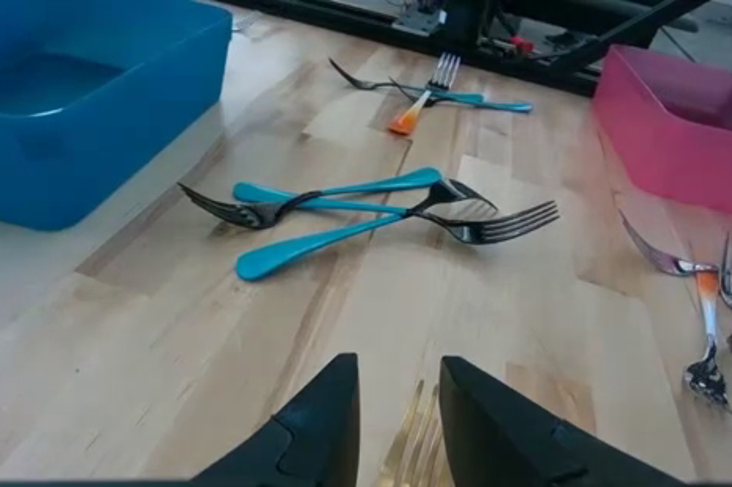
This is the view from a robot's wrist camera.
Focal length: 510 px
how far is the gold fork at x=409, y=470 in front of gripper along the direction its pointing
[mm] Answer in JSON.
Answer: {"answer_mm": 67}
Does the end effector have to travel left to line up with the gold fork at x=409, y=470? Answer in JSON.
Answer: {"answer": false}
